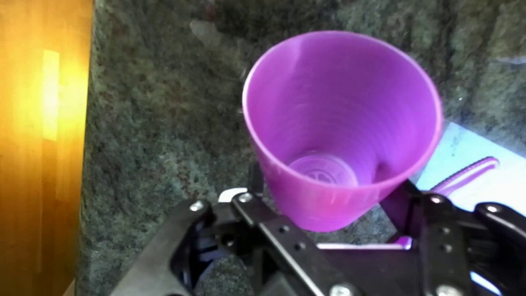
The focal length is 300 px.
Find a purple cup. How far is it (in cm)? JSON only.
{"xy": [342, 108], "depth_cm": 15.7}
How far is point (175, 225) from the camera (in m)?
0.106
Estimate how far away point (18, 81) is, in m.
1.122
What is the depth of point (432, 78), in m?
0.184
